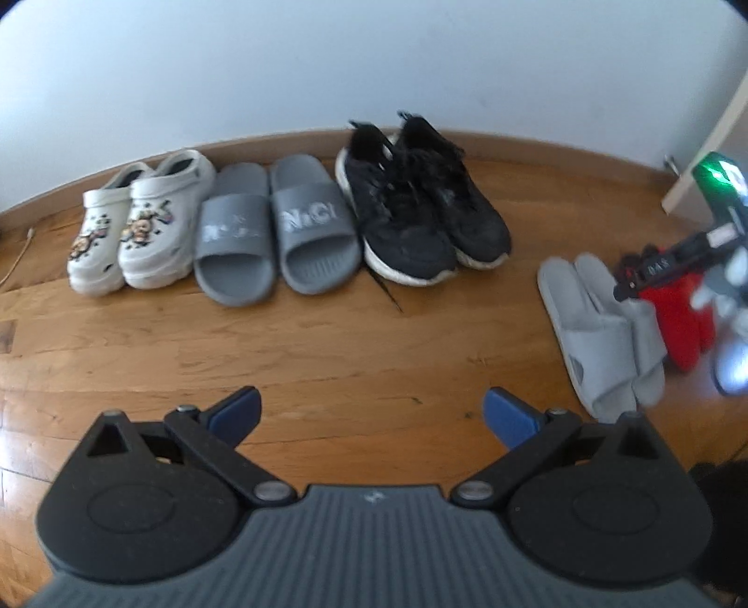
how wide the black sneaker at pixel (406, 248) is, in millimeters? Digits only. 87
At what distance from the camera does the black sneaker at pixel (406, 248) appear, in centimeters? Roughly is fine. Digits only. 42
